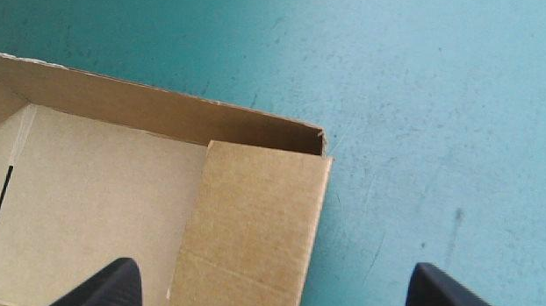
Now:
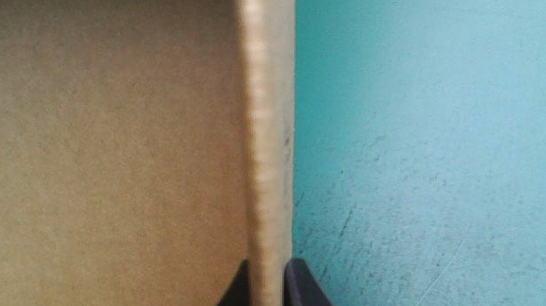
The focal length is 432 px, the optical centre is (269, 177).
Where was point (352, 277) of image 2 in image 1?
hidden
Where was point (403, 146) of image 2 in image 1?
[300, 24]
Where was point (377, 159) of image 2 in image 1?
[276, 39]
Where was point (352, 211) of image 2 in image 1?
[255, 94]
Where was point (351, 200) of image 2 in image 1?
[254, 82]
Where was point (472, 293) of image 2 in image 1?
[363, 156]
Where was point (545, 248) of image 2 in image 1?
[425, 110]
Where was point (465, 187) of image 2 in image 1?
[357, 60]
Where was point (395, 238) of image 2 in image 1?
[296, 115]
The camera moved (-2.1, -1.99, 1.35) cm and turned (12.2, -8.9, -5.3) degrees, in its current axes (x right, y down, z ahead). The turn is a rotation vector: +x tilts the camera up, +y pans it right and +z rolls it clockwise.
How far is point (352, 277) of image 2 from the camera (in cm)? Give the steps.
In image 1: hidden, so can't triangulate
Depth ≈ 35.9 cm
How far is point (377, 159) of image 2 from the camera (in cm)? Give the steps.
In image 1: (276, 39)
Lens distortion: small
Without the rotation = (276, 39) rotated by (-12.2, 8.9, 5.3) degrees = (351, 138)
Shift in x = 351 - 377 = -26 px
Pixels from centre = 351 - 269 = 82 px
Depth = (focal length · move right - pixels from centre · move ahead) / shift = (432 · (-2.1) - 82 · 1.35) / (-26) = (-907.2 - 110.7) / (-26) = -1017.9 / (-26) = 39.1 cm
